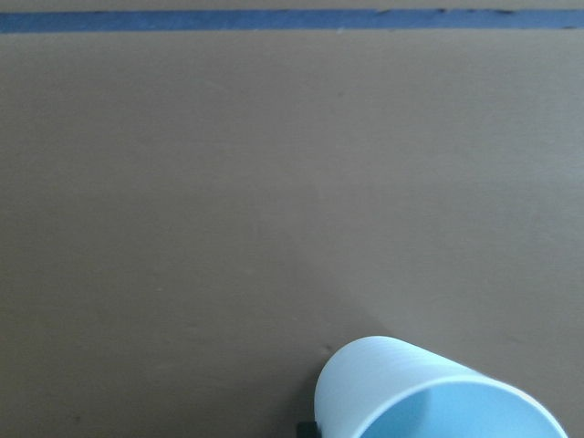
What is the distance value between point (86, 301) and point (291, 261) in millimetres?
97

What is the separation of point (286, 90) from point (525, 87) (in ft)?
0.386

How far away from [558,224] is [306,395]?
0.485 feet

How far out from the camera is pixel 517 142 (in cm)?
20.7

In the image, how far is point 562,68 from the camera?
0.687 feet

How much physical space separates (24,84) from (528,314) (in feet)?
0.869

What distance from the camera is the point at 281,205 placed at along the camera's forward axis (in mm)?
202

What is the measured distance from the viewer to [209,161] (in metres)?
0.201

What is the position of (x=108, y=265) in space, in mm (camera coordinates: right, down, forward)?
(-86, 20, 198)

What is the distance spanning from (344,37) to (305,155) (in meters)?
0.060

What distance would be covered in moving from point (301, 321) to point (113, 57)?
15.4 centimetres

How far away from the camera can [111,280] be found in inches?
7.80

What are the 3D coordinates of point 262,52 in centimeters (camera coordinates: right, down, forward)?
(-1.4, -8.1, 20.4)

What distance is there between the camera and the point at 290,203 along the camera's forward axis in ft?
0.664

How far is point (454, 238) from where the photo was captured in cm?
20.5

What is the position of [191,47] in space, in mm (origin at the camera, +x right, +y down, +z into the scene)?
(-48, -83, 202)

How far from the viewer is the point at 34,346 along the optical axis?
19.6 cm

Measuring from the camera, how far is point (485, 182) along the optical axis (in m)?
0.206
